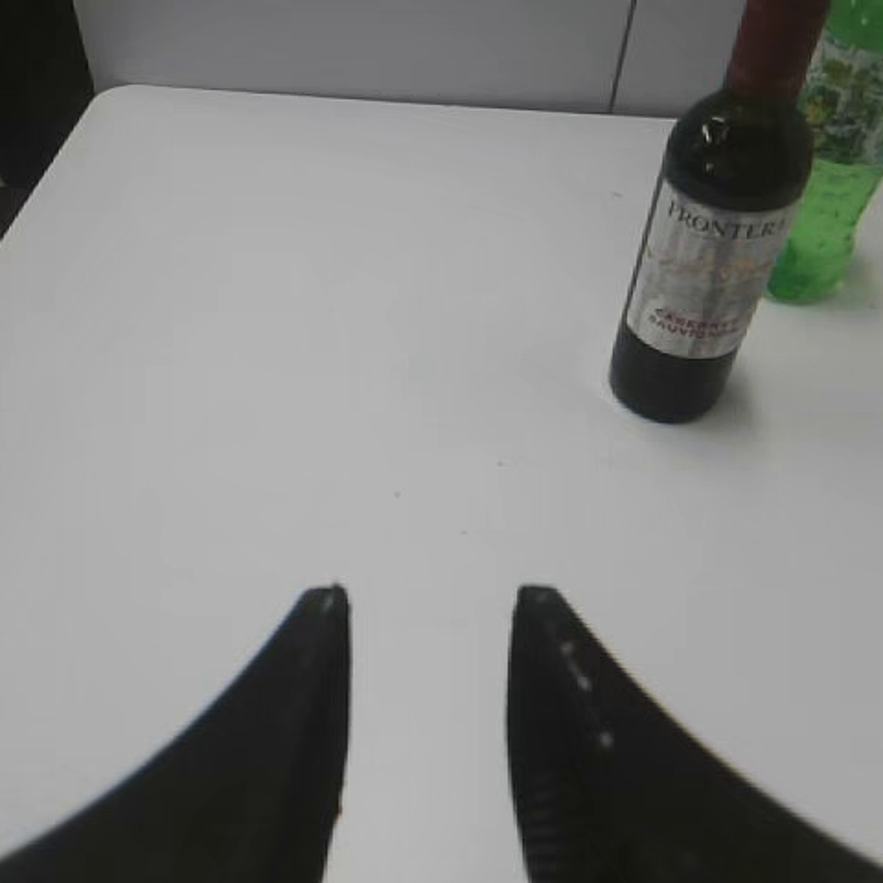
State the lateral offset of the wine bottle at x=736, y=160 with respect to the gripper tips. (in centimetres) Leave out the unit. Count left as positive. -12.1
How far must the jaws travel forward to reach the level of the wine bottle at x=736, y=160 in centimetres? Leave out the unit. 26.4
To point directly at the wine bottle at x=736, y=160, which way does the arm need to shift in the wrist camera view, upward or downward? up
